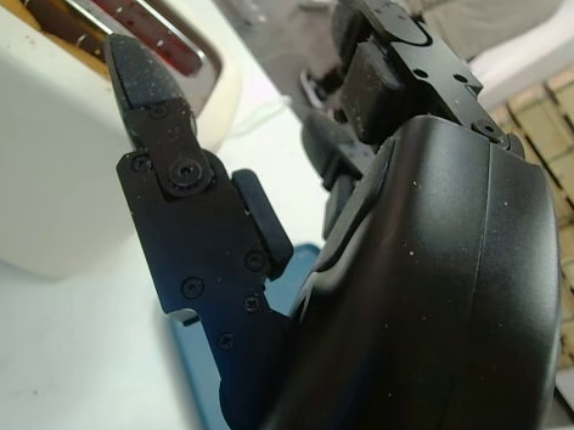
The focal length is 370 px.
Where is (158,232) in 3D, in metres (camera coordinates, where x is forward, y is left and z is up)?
(0.074, 0.025, -0.003)

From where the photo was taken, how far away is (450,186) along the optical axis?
64mm

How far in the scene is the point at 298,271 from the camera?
1.412ft

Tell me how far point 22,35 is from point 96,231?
0.334 ft

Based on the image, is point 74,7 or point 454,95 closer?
point 454,95

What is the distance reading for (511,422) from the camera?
0.165ft

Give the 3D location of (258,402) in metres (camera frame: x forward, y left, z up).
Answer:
(0.064, 0.005, -0.032)

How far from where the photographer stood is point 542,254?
2.42 inches

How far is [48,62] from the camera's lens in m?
0.14

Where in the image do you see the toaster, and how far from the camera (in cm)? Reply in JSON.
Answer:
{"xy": [32, 147], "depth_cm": 15.8}

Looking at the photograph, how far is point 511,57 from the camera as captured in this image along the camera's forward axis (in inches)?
117.66

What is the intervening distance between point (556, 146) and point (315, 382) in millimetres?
3636

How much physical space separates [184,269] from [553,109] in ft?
11.87

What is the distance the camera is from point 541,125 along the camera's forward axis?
9.572 ft

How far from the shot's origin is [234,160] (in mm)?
460

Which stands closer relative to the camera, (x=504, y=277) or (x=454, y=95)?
(x=504, y=277)

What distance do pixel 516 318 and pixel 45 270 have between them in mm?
251

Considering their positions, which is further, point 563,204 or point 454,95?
point 563,204
